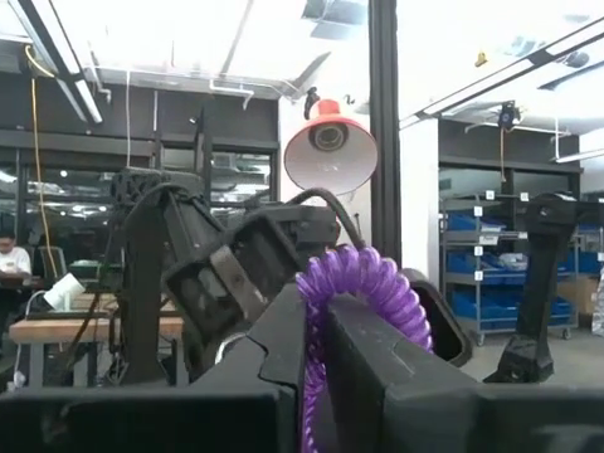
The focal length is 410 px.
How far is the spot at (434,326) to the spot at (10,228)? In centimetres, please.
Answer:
464.2 cm
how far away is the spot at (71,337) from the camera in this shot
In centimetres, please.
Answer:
155.6 cm
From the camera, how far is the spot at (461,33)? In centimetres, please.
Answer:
299.0 cm
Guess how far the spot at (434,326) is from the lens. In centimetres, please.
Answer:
20.8 cm
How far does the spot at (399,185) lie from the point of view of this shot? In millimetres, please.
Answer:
599 mm
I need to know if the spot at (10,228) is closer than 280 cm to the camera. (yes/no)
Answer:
no
